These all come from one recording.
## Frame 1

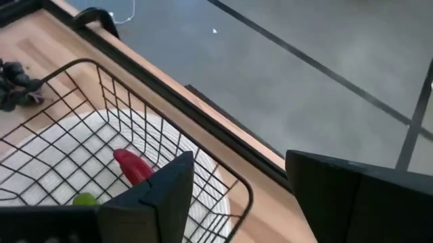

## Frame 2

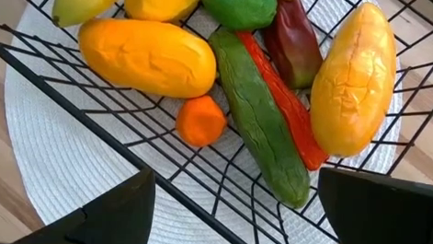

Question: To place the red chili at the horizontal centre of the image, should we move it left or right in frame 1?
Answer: Right.

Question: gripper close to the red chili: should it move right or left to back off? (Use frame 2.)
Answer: Left.

